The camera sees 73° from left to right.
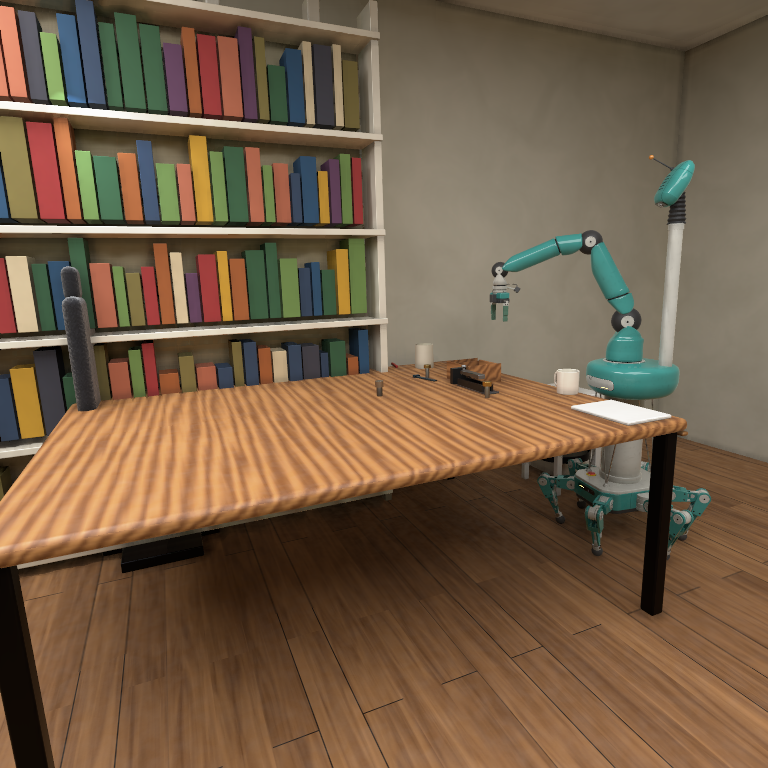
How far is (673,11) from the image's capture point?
2974 millimetres

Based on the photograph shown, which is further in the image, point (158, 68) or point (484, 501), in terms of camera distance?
point (484, 501)

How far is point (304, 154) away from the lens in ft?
8.484

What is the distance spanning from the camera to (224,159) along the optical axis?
2.311 meters

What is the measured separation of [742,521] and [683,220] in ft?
5.055

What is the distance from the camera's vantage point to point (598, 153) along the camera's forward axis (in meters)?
3.378

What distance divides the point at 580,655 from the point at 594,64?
3.375 meters

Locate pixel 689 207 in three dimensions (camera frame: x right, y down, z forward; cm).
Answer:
(214.6, -124.0, 360.9)

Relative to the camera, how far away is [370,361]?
2896mm

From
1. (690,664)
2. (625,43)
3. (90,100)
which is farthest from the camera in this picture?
(625,43)

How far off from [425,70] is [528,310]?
1.535 metres

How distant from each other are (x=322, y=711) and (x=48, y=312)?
1.868m

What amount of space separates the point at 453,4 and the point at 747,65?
190.0 cm

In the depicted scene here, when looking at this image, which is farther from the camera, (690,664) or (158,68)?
(158,68)

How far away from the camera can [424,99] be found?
2.847 metres

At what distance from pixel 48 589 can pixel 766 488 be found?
3.672m

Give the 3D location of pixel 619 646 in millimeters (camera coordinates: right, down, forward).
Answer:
(789, 879, 1721)

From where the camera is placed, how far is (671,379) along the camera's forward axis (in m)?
2.137

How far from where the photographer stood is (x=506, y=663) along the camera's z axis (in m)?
1.661

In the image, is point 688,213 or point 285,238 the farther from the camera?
point 688,213

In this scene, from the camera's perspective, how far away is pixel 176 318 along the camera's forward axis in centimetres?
239.5

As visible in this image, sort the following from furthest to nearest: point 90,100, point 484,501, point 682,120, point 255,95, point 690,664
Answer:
point 682,120
point 484,501
point 255,95
point 90,100
point 690,664

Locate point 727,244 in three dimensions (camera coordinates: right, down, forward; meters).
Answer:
(2.271, -0.922, 3.396)
